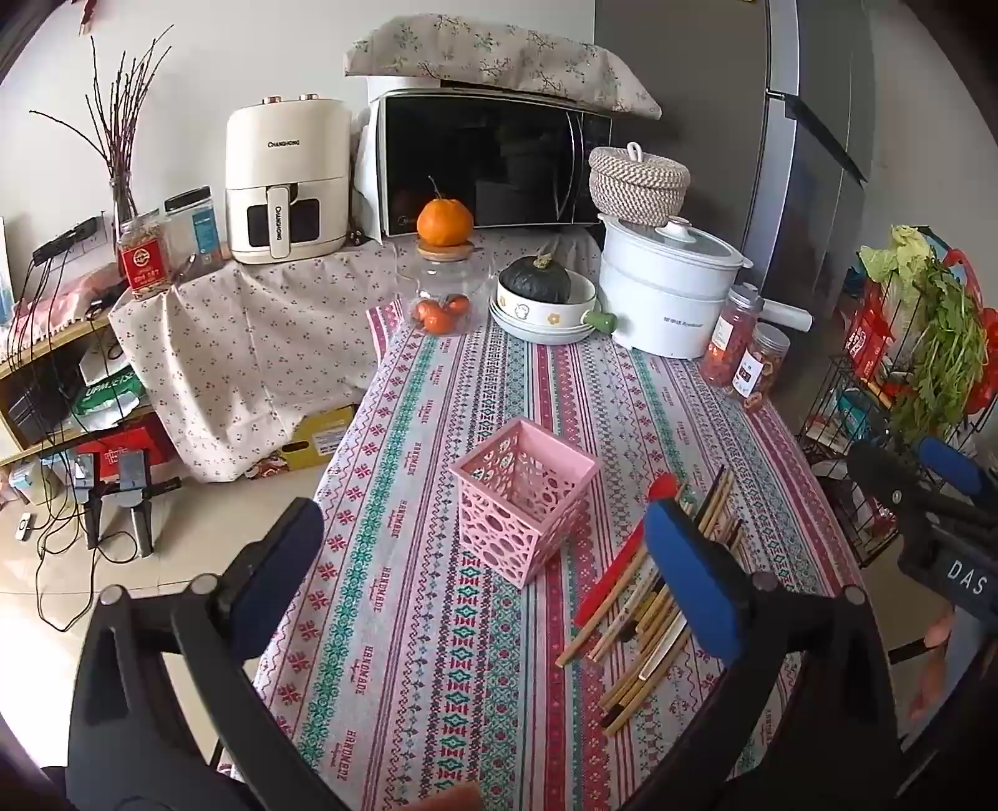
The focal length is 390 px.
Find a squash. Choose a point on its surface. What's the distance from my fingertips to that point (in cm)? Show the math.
Where the fingertips would meet: at (481, 492), depth ≈ 13.1 cm
Squash: at (531, 277), depth ≈ 51.7 cm
Forward = object depth - fingertip depth = 51.7 - 13.1 = 38.6 cm
Right of the fingertips ≈ 6.9 cm
Down from the fingertips ≈ -19.6 cm
Distance = sqrt(forward^2 + right^2 + down^2) = sqrt(38.6^2 + 6.9^2 + (-19.6)^2) = 43.8 cm
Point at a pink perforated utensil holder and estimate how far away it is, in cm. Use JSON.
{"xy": [524, 483], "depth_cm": 31.7}
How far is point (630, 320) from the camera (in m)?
0.528
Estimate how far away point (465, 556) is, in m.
0.297
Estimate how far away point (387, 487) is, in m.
0.348
